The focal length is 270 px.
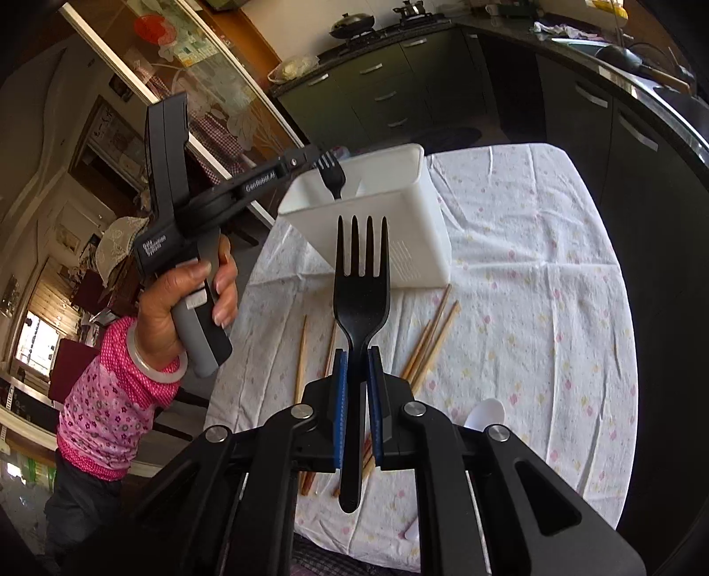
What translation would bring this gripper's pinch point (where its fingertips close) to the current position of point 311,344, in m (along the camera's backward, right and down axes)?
(-0.234, -0.056, 0.034)

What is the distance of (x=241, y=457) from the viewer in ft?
0.198

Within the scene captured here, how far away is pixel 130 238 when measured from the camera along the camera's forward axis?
1428mm

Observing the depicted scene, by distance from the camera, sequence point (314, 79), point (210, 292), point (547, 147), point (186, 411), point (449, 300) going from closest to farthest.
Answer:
point (210, 292)
point (449, 300)
point (547, 147)
point (314, 79)
point (186, 411)

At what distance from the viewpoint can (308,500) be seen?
0.251 m

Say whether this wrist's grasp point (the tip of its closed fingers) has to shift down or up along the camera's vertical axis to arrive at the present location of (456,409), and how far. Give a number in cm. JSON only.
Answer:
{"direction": "down", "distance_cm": 7.9}

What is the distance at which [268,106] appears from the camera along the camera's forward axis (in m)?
1.409

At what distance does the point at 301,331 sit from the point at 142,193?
2.247m

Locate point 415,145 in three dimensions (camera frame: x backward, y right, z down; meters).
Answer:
(-0.211, 0.056, -0.130)

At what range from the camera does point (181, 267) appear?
0.520 feet

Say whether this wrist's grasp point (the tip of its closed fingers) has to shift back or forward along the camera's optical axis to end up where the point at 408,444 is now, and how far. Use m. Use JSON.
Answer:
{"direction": "back", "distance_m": 0.062}

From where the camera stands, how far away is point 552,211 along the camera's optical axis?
280mm

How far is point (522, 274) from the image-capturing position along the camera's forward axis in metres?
0.268

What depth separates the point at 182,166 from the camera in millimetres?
140

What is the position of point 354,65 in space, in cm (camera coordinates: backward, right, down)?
(-124.5, 1.3, -139.5)

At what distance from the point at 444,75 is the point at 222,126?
53.40 inches

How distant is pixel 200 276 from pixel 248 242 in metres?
1.963

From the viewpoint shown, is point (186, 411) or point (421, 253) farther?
point (186, 411)

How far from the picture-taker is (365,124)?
1.652m

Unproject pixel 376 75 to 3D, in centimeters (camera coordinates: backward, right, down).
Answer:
(-130.3, 15.1, -135.9)

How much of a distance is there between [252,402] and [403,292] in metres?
0.267

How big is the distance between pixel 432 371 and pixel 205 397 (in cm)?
169.0

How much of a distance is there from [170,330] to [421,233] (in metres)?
0.222

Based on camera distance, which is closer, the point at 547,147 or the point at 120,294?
the point at 547,147

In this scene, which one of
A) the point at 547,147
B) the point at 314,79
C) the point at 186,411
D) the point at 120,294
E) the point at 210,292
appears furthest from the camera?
the point at 186,411

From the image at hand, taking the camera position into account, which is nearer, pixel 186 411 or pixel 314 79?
pixel 314 79

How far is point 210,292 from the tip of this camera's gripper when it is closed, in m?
0.129
